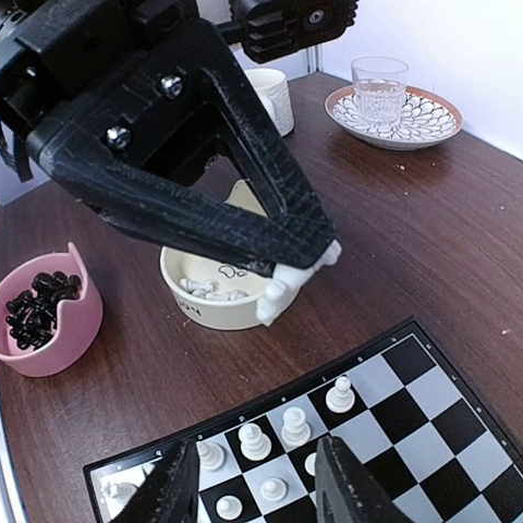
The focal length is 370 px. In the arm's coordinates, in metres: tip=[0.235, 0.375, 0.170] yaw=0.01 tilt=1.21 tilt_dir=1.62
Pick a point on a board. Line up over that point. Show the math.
Board: pixel (446, 460)
Where the gripper would land: (287, 511)
Error right in the image ≈ 0.105 m
Error up in the image ≈ 0.019 m
Image right, in the arm's axes = (cos(yaw), sin(yaw)) = (cos(0.01), sin(0.01)) = (1.000, 0.010)
Image up, in the arm's axes = (-sin(yaw), cos(yaw)) = (-0.010, 1.000)
Move = error right · image right + error up · image up = 0.105 · (1.000, 0.010) + 0.019 · (-0.010, 1.000) = (0.105, 0.020) m
Target = tip + move = (0.235, 0.375) + (0.105, 0.020) = (0.340, 0.395) m
Distance to move = √(0.105² + 0.020²) = 0.107 m
Lined up already (within 0.02 m)? 0.107 ≥ 0.02, so no
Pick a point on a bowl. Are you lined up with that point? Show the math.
Bowl: pixel (80, 316)
Where the gripper would land: (287, 511)
Error right in the image ≈ -0.167 m
Error up in the image ≈ 0.150 m
Image right, in the arm's axes = (cos(yaw), sin(yaw)) = (cos(0.01), sin(0.01)) = (1.000, 0.010)
Image up, in the arm's axes = (-sin(yaw), cos(yaw)) = (-0.010, 1.000)
Move = error right · image right + error up · image up = -0.167 · (1.000, 0.010) + 0.150 · (-0.010, 1.000) = (-0.169, 0.148) m
Target = tip + move = (0.235, 0.375) + (-0.169, 0.148) = (0.066, 0.523) m
Distance to move = √((-0.169)² + 0.148²) = 0.225 m
Lined up (within 0.02 m)? 0.225 ≥ 0.02, so no
